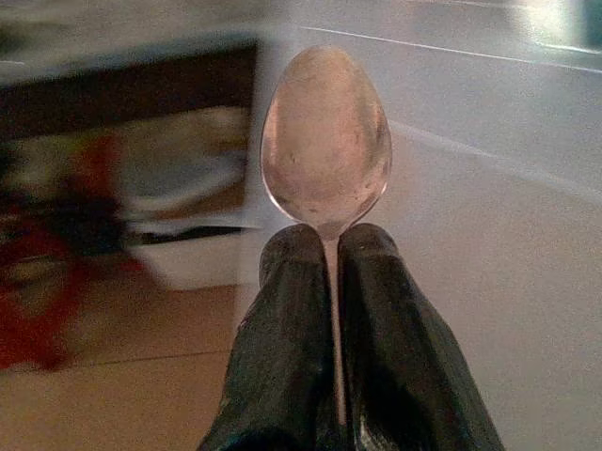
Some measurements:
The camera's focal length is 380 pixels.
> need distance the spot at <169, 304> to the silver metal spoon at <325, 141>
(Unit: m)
Around 0.904 m, point to point.
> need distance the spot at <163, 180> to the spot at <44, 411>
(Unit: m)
Around 0.549 m, point to point.
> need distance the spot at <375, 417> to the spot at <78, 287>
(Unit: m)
Around 1.098 m, point to point.
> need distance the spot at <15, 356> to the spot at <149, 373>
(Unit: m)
Around 0.328 m, point to point.
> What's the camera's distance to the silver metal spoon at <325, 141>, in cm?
Roughly 12.1 cm.
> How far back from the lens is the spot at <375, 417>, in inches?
2.4 in or so.
